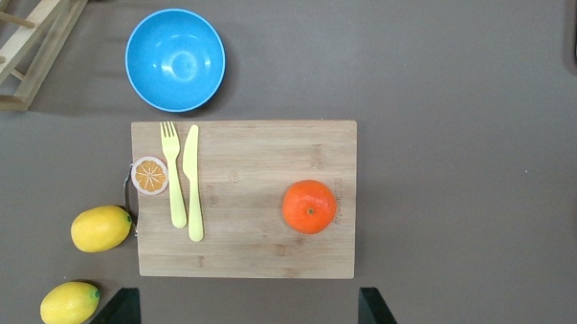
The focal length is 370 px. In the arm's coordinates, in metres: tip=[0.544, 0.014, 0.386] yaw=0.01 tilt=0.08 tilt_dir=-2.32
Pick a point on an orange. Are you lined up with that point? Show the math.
Orange: pixel (308, 205)
Where the gripper would land: (281, 160)
Gap right in the picture: about 0.036 m
Gap up in the picture: about -0.052 m
Picture right, in the arm's axes = (cos(yaw), sin(yaw)) = (cos(0.01), sin(0.01)) = (1.000, 0.010)
Picture up, in the arm's axes = (-sin(yaw), cos(yaw)) = (-0.010, 1.000)
Move = gap right * picture right + gap up * picture up = 0.036 * (1.000, 0.010) + (-0.052) * (-0.010, 1.000) = (0.037, -0.052) m
Goal = tip + move = (0.544, 0.014) + (0.037, -0.052) = (0.581, -0.038) m
Length of the move = sqrt(0.037^2 + (-0.052)^2) = 0.064 m
Lined up (within 0.02 m)? 0.064 >= 0.02, so no
